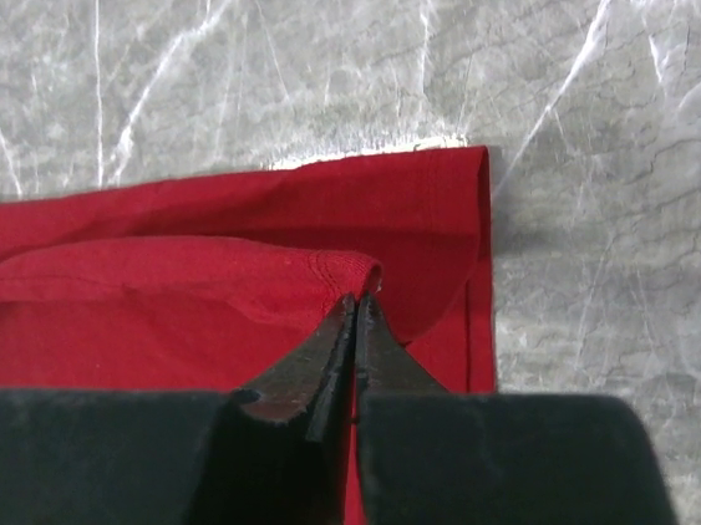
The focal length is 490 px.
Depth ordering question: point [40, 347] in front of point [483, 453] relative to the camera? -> no
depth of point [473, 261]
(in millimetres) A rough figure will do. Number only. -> 202
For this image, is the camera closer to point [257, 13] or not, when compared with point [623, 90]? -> no
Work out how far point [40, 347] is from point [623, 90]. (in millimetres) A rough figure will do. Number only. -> 429
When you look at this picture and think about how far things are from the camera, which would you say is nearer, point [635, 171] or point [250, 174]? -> point [635, 171]
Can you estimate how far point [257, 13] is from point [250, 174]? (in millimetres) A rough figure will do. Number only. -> 80
